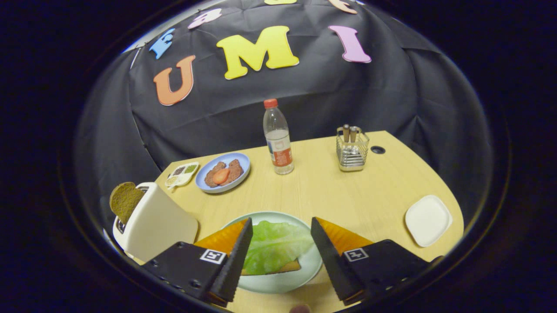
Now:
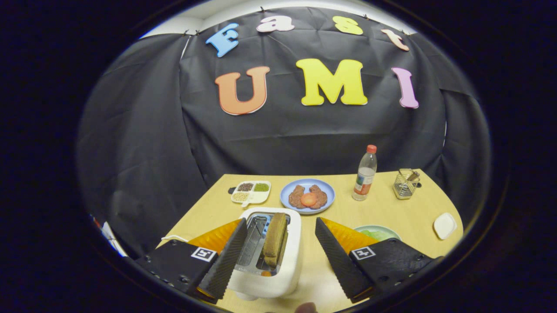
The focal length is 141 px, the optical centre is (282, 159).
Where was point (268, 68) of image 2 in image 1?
[194, 56]
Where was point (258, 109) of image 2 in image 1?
[187, 95]
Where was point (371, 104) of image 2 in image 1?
[305, 63]
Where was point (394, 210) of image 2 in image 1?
[331, 187]
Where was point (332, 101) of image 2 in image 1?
[257, 68]
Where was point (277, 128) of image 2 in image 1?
[205, 108]
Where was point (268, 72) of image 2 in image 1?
[194, 60]
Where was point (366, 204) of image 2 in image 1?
[289, 180]
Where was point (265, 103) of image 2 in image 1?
[192, 87]
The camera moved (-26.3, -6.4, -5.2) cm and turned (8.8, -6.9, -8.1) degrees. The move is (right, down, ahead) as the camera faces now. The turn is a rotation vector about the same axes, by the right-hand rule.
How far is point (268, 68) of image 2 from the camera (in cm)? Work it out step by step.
In image 1: (194, 56)
Lens distortion: too large to triangulate
Depth ≈ 62.6 cm
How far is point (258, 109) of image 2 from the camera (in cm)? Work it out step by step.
In image 1: (187, 95)
Lens distortion: too large to triangulate
Depth ≈ 73.3 cm
